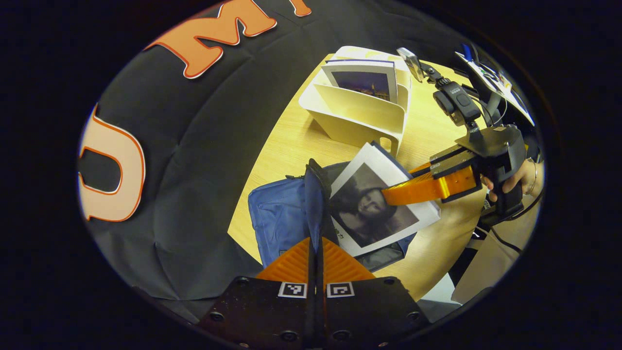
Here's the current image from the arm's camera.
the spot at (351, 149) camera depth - 43.5 centimetres
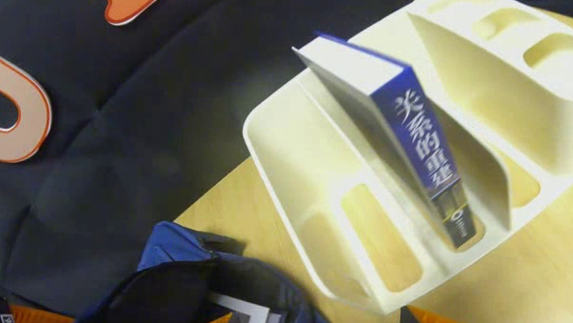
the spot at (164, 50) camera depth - 43.0 centimetres
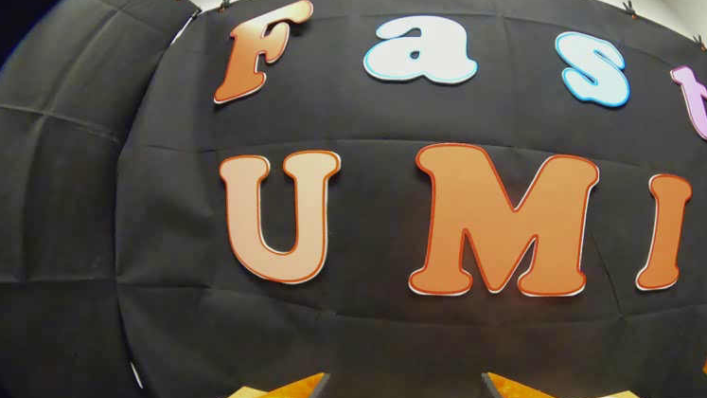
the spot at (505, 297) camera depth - 51.8 centimetres
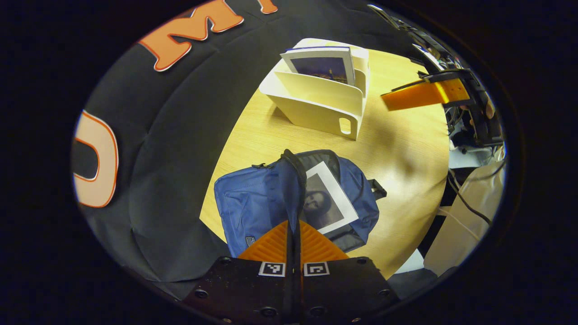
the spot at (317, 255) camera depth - 8.1 centimetres
